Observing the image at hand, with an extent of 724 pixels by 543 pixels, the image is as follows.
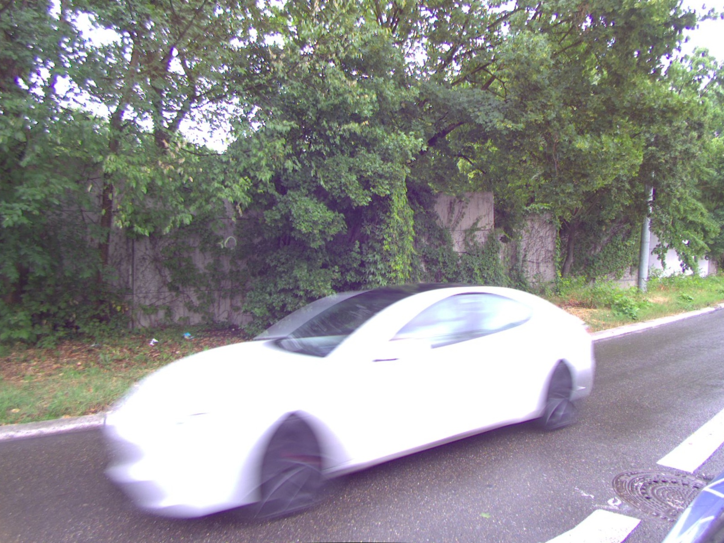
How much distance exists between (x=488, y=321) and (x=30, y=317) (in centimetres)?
716

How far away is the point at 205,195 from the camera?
654cm

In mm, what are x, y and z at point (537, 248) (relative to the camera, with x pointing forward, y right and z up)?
(15647, 6079, 769)

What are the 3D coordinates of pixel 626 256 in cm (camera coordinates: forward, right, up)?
(1919, 1121, 61)

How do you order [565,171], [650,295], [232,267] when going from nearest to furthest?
[232,267] → [565,171] → [650,295]

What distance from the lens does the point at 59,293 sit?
24.6 feet

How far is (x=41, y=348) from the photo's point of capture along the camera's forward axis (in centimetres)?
694

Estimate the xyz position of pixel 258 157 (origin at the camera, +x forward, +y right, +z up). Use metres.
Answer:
(5.90, -1.37, 1.45)

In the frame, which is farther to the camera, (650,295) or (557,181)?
(650,295)

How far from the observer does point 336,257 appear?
813 centimetres

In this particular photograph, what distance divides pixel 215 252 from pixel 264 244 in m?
1.51

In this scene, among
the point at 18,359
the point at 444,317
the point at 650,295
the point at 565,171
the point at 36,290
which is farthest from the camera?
the point at 650,295

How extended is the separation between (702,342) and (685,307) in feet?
21.9

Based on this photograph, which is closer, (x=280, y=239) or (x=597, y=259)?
(x=280, y=239)

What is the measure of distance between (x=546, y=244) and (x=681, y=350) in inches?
306

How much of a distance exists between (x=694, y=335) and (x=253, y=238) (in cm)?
1005

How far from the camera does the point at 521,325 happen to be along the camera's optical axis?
14.7 feet

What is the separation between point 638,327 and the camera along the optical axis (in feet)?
35.8

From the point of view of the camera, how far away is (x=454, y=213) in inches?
473

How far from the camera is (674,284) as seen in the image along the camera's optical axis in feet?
67.0

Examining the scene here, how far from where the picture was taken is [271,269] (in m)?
8.48

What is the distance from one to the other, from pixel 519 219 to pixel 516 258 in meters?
2.48

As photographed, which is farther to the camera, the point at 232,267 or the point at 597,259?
the point at 597,259
